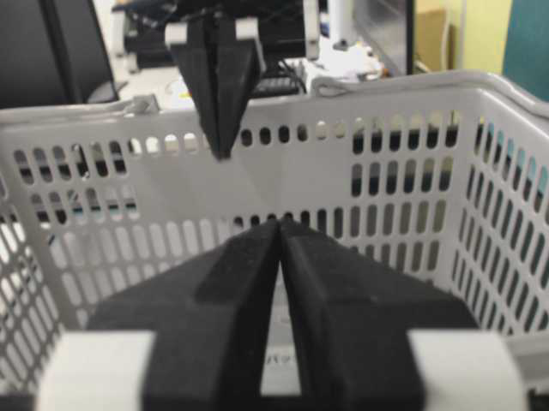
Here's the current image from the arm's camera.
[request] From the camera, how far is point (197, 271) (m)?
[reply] 0.100 m
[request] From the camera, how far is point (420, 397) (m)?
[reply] 0.064 m
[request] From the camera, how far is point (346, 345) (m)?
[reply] 0.074 m
